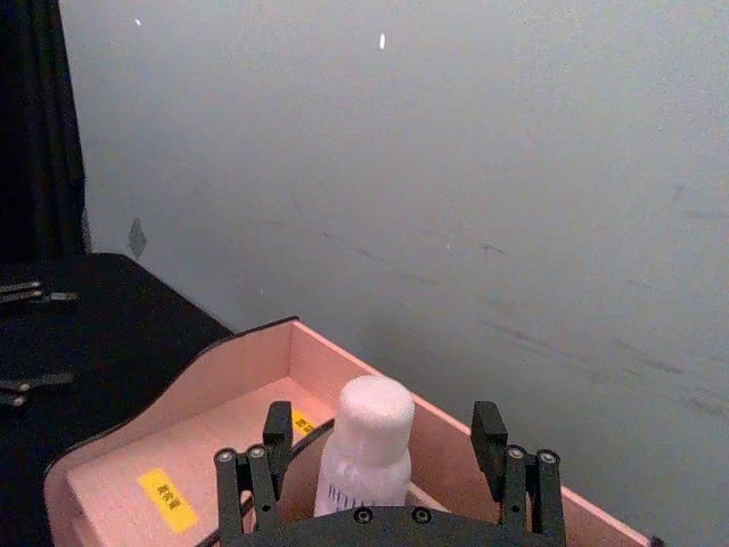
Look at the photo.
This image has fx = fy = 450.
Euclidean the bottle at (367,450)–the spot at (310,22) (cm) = 38.1
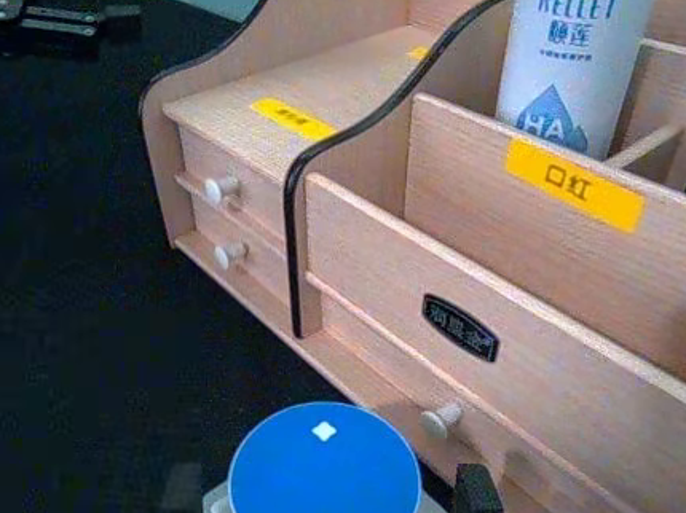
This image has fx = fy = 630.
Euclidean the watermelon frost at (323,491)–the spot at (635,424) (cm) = 8.3
